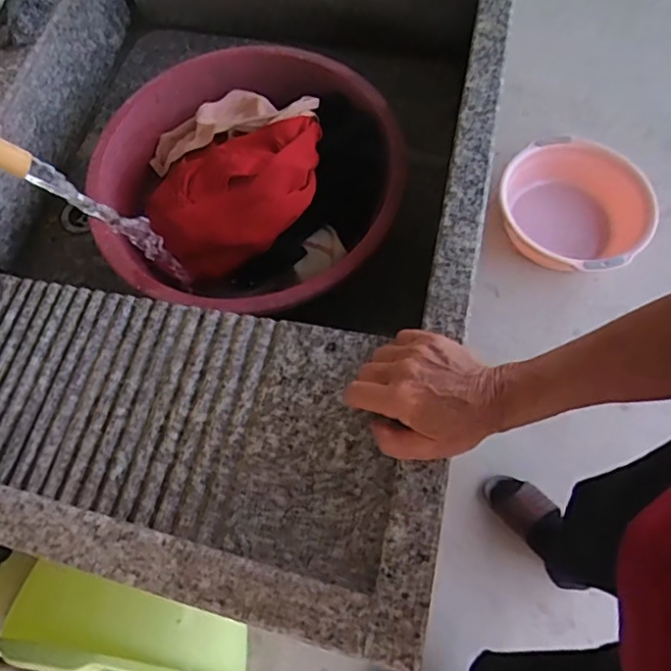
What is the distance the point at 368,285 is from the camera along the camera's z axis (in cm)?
75.8

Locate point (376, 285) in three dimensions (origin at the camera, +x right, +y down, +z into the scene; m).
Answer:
(0.050, -0.066, 0.760)

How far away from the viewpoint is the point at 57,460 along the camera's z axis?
54.5cm

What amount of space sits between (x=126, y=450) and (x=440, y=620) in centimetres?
81.5

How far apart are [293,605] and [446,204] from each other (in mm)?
357

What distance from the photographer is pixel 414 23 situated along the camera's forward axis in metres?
0.86

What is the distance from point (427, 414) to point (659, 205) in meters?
1.23

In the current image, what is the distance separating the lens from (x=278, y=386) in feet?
1.76

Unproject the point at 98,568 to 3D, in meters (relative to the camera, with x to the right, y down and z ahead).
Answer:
(-0.178, 0.172, 0.445)

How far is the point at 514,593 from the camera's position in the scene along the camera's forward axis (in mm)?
1157

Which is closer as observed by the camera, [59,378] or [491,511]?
[59,378]

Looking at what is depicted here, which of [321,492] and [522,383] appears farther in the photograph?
[321,492]

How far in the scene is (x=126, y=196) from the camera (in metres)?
0.71

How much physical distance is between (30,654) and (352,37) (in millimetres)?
977

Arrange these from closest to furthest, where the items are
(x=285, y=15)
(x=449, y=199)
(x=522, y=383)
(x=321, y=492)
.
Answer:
1. (x=522, y=383)
2. (x=321, y=492)
3. (x=449, y=199)
4. (x=285, y=15)

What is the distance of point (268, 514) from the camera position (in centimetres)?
49.7

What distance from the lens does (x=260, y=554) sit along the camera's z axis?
48.6 cm

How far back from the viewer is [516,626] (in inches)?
44.80

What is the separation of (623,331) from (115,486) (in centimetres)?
42.9

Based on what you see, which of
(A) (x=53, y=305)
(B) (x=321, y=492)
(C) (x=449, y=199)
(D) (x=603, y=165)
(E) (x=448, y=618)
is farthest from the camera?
(D) (x=603, y=165)

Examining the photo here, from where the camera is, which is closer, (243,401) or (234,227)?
(243,401)

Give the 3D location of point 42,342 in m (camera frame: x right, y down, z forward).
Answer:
(-0.309, 0.008, 0.596)

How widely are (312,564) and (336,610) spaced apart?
4.9cm
